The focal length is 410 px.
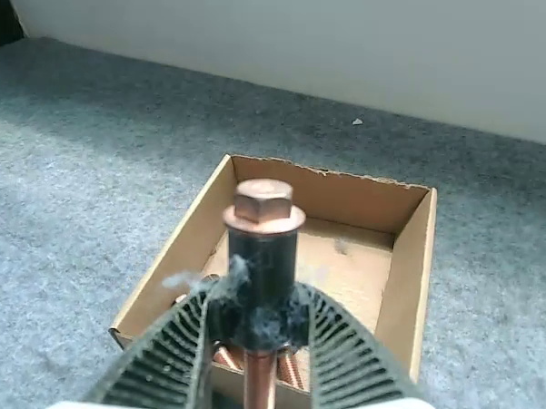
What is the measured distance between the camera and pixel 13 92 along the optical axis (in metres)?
0.52

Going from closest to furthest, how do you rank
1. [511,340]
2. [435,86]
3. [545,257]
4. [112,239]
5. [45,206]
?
1. [511,340]
2. [545,257]
3. [112,239]
4. [45,206]
5. [435,86]

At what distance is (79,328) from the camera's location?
0.27 meters

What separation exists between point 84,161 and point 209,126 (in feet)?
0.41

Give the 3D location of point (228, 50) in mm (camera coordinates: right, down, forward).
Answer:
(-52, -180, 484)

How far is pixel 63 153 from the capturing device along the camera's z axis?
41.4cm

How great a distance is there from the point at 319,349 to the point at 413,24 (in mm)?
354

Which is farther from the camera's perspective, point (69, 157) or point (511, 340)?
point (69, 157)

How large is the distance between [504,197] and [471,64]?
12.5 cm

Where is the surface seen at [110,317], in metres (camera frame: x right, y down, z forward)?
(-0.107, 0.075, 0.273)

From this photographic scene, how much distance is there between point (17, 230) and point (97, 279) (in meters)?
0.10

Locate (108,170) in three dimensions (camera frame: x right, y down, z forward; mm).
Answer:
(-153, -32, 390)

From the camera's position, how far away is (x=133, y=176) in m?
0.38

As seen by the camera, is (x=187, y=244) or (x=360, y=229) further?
(x=360, y=229)

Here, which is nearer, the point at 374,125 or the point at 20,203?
the point at 20,203

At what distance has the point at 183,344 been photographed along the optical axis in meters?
0.09

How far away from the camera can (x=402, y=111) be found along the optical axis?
0.43m

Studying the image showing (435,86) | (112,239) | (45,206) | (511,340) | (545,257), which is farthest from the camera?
(435,86)

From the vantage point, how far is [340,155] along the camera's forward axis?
0.38 meters

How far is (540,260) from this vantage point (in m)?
0.28

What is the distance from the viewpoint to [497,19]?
0.33 m

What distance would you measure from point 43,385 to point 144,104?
321 mm

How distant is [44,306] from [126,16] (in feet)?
1.29
